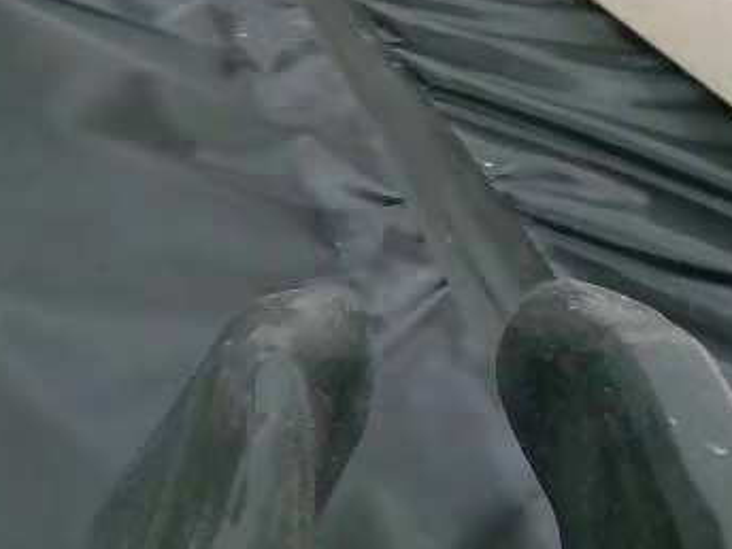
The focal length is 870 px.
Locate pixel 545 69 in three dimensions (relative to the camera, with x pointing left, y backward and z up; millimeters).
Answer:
(-36, -175, 42)

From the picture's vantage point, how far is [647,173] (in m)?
0.153

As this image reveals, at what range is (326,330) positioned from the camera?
3.34 inches

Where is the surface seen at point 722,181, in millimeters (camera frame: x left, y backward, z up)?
(-61, -148, 16)

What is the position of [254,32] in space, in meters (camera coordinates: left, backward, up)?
(0.026, -0.196, 0.055)

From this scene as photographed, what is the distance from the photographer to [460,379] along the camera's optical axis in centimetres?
13.2

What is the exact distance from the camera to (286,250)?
0.154 metres

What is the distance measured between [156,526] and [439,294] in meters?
0.088

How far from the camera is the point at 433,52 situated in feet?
0.614

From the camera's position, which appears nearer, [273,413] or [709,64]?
[273,413]

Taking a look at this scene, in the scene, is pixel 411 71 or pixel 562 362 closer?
pixel 562 362

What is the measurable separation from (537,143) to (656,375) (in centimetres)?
10.2

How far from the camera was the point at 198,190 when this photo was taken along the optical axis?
166 mm

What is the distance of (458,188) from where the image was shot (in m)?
0.155

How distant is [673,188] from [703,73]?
0.031 m

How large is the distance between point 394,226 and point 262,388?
3.35 inches

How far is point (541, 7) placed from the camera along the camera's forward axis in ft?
0.623

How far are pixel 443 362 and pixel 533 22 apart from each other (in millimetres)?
90

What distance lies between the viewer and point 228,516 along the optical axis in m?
0.060

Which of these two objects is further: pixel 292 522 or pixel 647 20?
pixel 647 20
